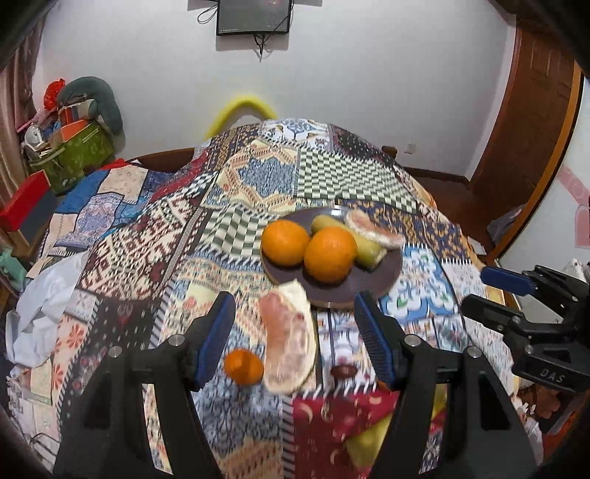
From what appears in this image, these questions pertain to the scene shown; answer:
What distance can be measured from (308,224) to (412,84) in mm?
1533

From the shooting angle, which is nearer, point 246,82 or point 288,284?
point 288,284

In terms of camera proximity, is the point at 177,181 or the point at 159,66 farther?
the point at 159,66

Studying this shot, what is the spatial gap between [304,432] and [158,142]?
166.3 centimetres

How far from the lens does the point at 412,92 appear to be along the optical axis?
1.198m

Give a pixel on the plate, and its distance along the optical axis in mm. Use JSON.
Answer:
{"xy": [384, 273], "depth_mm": 277}

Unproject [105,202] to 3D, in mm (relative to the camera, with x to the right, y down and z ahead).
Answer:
(-687, -127, 598)

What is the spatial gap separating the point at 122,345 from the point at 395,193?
0.541 meters

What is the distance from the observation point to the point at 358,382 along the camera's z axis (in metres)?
0.189

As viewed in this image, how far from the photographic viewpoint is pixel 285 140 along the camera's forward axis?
533mm

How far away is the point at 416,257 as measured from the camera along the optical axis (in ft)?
1.038

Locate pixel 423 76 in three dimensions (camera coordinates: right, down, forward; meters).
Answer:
(0.888, -1.125, 1.096)

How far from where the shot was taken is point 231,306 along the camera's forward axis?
10.7cm

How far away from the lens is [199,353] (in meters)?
0.066

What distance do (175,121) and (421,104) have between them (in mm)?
1714

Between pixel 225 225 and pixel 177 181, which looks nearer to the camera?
pixel 225 225

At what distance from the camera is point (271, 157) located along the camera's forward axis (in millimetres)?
498

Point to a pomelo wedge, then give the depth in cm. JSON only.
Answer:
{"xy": [291, 335], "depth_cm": 20.3}

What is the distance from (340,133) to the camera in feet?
2.012
